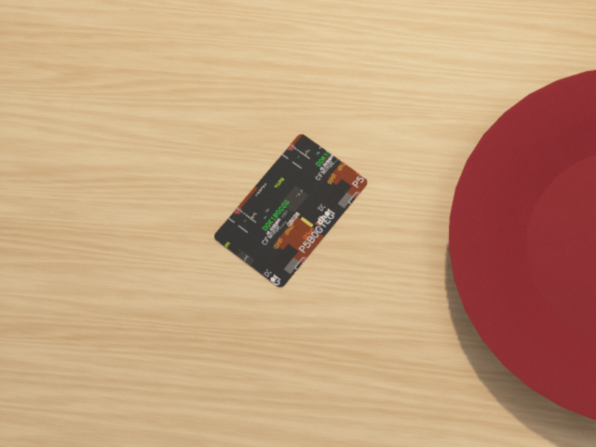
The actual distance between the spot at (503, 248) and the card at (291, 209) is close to 5.1 in.
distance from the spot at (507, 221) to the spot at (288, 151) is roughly 5.5 in
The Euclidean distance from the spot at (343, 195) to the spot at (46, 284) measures 7.4 in.
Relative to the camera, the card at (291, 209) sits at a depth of 29.8 in.
